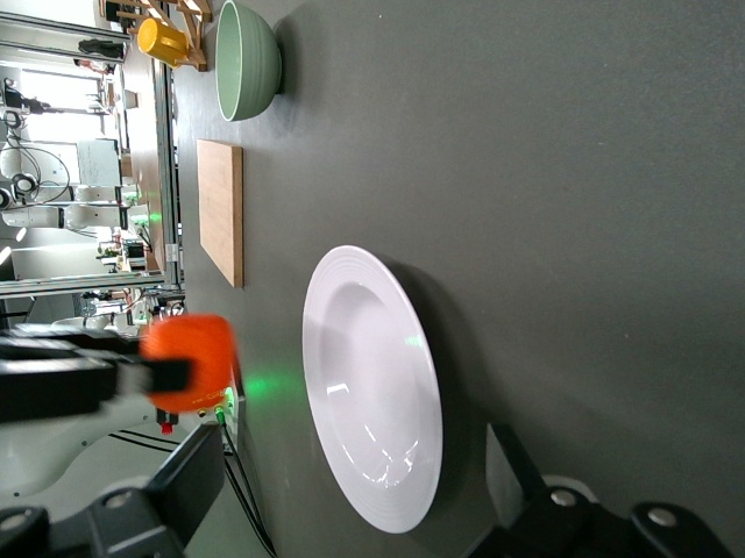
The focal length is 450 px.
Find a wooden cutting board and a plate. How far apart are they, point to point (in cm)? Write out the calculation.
Wooden cutting board: at (218, 159), depth ≈ 80.1 cm
Plate: at (370, 380), depth ≈ 38.6 cm
Difference across the image ≈ 41.0 cm
Depth difference = 80.1 - 38.6 = 41.5 cm
Total distance = sqrt(difference across the image^2 + depth difference^2) = sqrt(41.0^2 + 41.5^2) = 58.3 cm
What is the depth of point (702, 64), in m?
0.163
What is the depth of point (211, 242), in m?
0.925
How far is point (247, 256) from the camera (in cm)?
73.6
